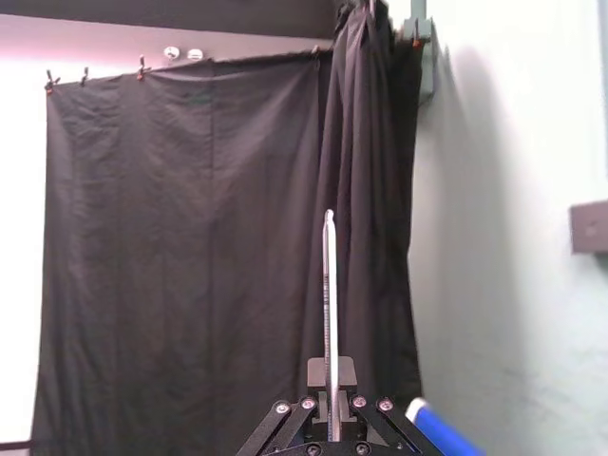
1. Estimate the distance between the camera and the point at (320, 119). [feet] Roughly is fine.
4 ft
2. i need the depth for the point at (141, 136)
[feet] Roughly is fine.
5 ft
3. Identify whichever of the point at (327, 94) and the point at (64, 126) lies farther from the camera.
the point at (64, 126)
